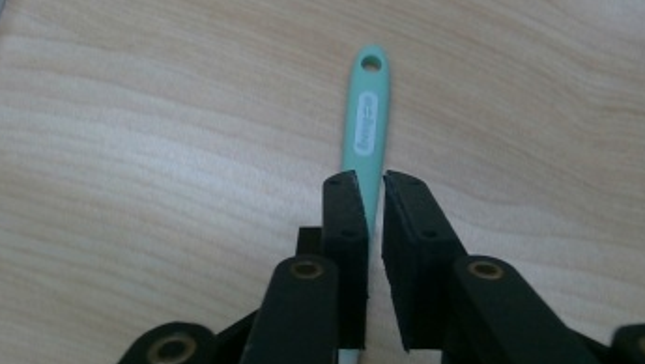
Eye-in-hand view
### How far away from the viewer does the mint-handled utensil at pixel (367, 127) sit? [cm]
~14.5 cm

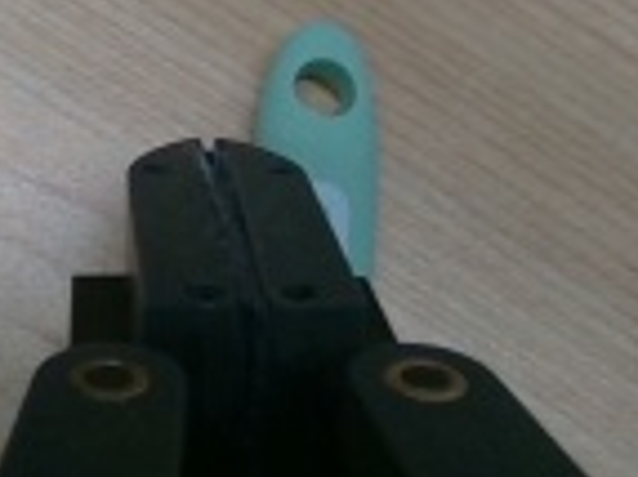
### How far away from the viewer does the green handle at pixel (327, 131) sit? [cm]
~12.2 cm

